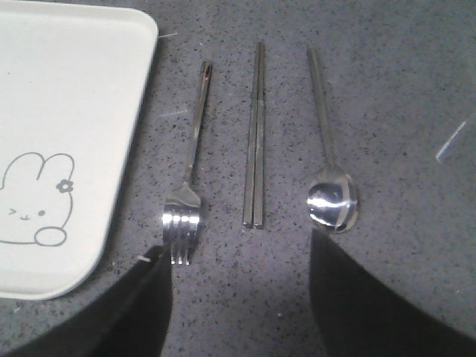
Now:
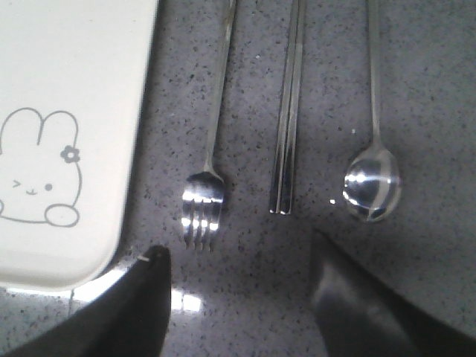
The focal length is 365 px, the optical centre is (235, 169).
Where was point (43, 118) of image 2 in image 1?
[45, 159]
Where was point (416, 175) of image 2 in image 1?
[372, 192]
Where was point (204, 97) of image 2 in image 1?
[184, 140]
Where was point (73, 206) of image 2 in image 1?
[62, 228]
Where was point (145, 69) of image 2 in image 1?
[135, 118]
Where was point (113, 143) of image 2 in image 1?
[104, 175]
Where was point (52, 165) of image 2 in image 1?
[48, 195]
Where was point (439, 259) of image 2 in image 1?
[407, 263]
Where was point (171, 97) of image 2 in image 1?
[156, 141]
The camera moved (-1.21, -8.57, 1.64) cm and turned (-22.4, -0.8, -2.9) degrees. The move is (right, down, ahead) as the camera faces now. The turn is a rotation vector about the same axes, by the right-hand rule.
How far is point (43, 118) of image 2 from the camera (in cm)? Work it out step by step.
Match in image 1: (45, 159)
Lens distortion: small
Without the rotation = (45, 159) rotated by (22.4, 0.8, 2.9) degrees = (38, -3)
Shift in y = -3 - 118 = -121 px
Pixels from centre = -3 - 169 = -172 px
Depth = (focal length * move down - pixels from centre * move ahead) / shift = (365 * (-8.57) - (-172) * 1.64) / (-121) = (-3128.05 - (-282.08)) / (-121) = -2845.97 / (-121) = 23.5 cm
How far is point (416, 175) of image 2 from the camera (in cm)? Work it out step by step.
Match in image 1: (372, 192)
Lens distortion: small
Without the rotation = (372, 192) rotated by (22.4, 0.8, 2.9) degrees = (387, 52)
Shift in y = 52 - 175 = -123 px
Pixels from centre = 52 - 169 = -117 px
Depth = (focal length * move down - pixels from centre * move ahead) / shift = (365 * (-8.57) - (-117) * 1.64) / (-123) = (-3128.05 - (-191.88)) / (-123) = -2936.17 / (-123) = 23.9 cm
